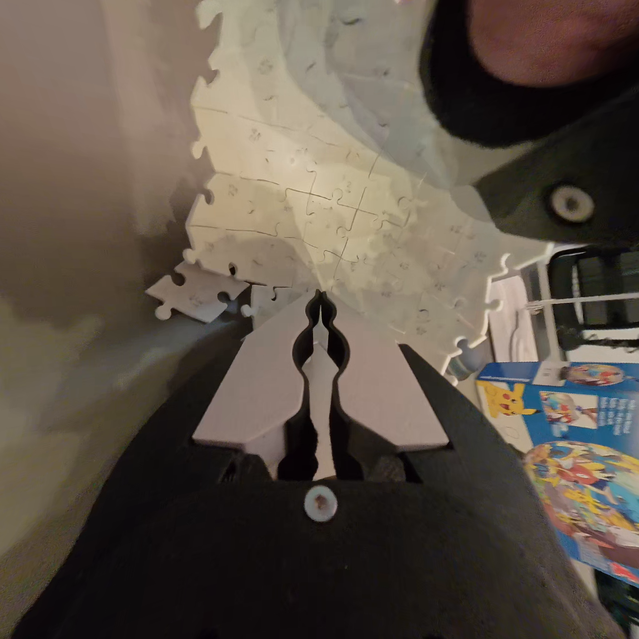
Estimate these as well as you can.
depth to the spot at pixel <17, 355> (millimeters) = 83
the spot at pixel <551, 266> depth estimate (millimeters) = 1491
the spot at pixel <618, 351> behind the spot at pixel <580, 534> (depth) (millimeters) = 1161
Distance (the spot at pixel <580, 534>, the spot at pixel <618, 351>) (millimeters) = 1768
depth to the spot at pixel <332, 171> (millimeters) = 133
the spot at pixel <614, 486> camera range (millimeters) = 227
